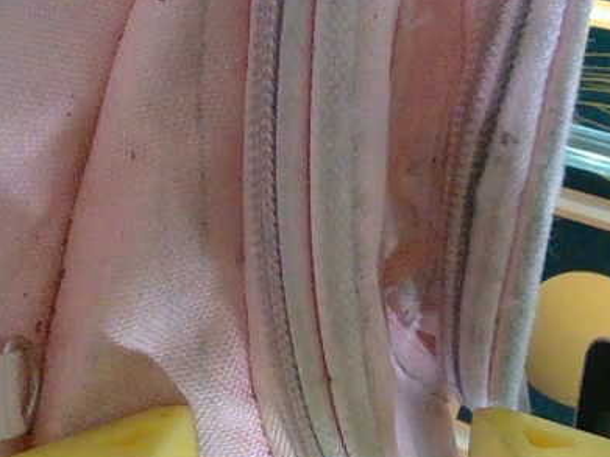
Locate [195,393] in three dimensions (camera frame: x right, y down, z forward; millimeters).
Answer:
(-14, 22, 82)

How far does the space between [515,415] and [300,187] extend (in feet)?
0.144

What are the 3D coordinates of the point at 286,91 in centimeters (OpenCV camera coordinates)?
(-0.2, -1.6, 7.3)

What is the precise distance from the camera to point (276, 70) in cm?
7.3

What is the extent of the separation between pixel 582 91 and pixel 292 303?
79.7 centimetres

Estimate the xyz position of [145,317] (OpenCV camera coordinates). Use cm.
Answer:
(-2.0, 1.1, 8.0)

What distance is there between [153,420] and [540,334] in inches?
31.34

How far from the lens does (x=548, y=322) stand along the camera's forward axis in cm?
80.4

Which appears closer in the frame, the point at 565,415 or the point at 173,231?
the point at 173,231

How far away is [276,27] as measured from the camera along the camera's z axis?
0.236ft

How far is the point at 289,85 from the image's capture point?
2.87 inches

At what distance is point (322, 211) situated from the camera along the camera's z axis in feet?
0.248

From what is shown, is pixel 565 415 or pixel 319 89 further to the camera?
pixel 565 415

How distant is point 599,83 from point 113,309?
78.4 cm

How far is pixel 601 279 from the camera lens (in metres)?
0.806

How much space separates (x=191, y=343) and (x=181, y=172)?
22 mm

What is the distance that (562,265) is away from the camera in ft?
2.700

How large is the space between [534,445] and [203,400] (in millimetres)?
42

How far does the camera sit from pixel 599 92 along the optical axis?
755mm

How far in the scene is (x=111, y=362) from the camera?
0.081 meters
